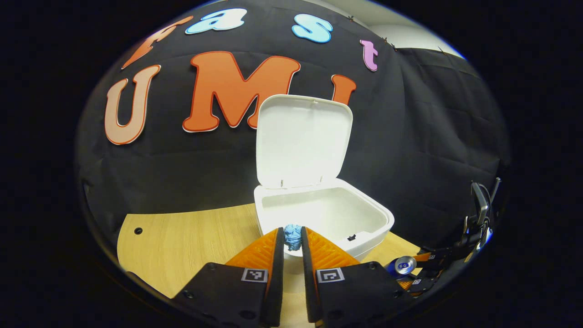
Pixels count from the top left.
Out of the surface at (200, 93) and the surface at (376, 173), the one further from the camera is the surface at (376, 173).
Looking at the surface at (391, 139) and the surface at (350, 196), what sits nearer the lens is the surface at (350, 196).
The surface at (229, 238) appears at a camera distance of 0.433 m.
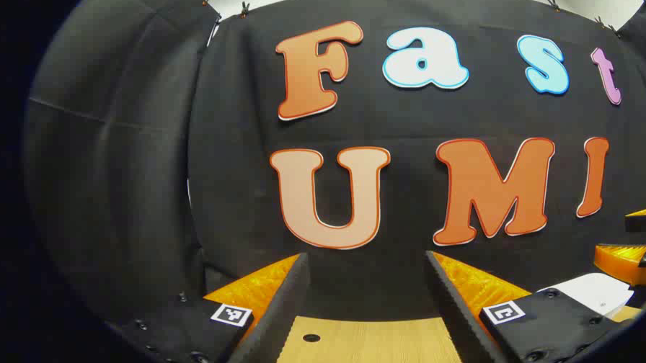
Out of the surface at (196, 125) and the surface at (549, 200), the one further from the camera is the surface at (196, 125).
The surface at (445, 108) appears at a camera distance of 0.448 m.
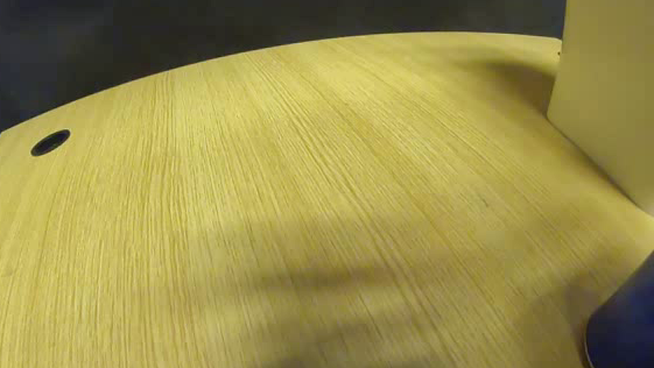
Out of the surface at (603, 278) and the surface at (340, 16), the one further from the camera is the surface at (340, 16).
The surface at (402, 126) appears at a camera distance of 0.306 m.
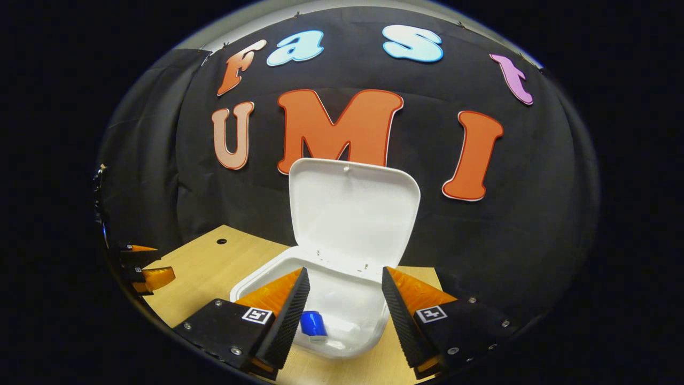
Out of the surface at (428, 101) and the surface at (212, 254), the one further from the camera is the surface at (212, 254).
The surface at (438, 92) appears at a camera distance of 0.302 m.
